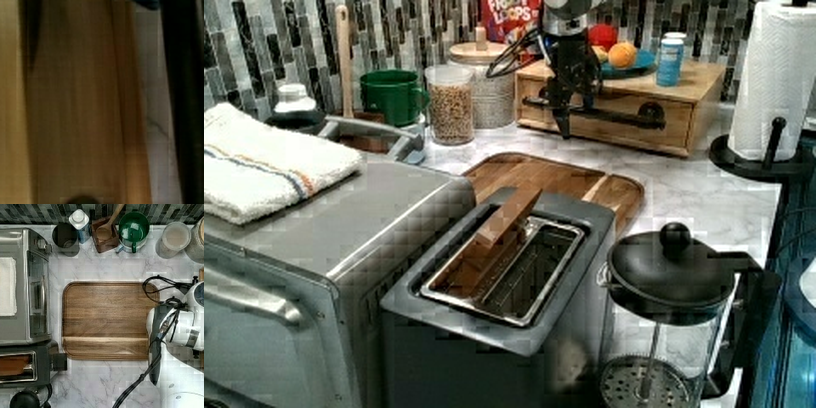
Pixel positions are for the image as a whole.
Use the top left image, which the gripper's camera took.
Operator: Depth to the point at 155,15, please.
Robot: Maybe 23.7 cm.
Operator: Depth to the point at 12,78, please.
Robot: Maybe 11.2 cm.
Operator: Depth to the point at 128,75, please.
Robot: Maybe 21.9 cm.
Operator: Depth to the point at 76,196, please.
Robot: Maybe 14.5 cm.
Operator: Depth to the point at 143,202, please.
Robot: Maybe 20.9 cm.
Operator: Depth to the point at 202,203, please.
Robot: Maybe 12.9 cm.
